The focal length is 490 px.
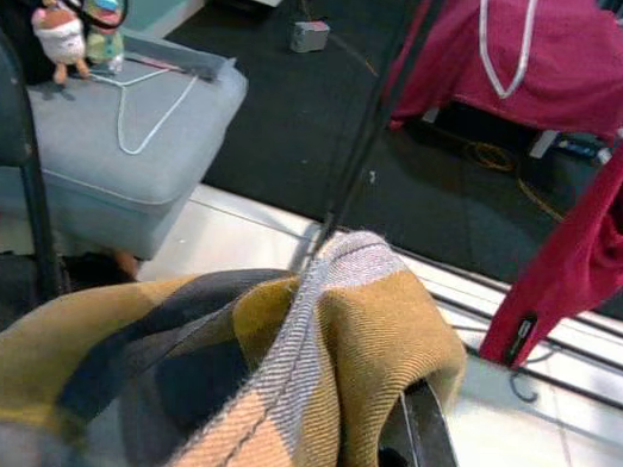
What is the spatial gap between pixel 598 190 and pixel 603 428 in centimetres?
85.1

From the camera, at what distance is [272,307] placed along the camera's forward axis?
0.298 ft

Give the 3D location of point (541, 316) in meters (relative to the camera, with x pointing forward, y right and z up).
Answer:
(0.665, 0.312, -0.113)

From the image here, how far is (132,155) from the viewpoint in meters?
0.794

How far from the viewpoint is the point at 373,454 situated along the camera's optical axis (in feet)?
0.219

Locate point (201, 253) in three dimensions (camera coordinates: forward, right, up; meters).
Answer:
(1.189, -0.270, -0.049)

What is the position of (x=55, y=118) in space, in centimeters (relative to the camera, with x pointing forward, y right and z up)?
(79.3, -42.6, 19.1)

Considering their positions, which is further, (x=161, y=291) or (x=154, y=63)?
(x=154, y=63)

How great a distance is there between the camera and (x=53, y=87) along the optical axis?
84.5 cm

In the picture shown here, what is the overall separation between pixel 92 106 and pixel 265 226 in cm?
59.1

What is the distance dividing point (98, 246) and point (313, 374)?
37.86 inches

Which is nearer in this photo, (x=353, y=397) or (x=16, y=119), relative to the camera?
(x=353, y=397)

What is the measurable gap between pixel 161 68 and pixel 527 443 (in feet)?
3.702

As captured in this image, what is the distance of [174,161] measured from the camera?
82.9 centimetres

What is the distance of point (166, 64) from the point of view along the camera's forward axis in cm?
103.3

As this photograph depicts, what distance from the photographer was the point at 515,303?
2.303 feet

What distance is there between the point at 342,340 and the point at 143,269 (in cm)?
109.3

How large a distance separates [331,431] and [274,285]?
0.103 feet

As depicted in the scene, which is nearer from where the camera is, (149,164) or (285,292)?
(285,292)

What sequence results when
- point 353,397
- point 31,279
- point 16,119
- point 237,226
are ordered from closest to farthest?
point 353,397 → point 16,119 → point 31,279 → point 237,226

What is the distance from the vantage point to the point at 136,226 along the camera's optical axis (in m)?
0.841

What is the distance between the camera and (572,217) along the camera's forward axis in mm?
619

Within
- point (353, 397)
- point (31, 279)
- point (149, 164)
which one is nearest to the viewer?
point (353, 397)
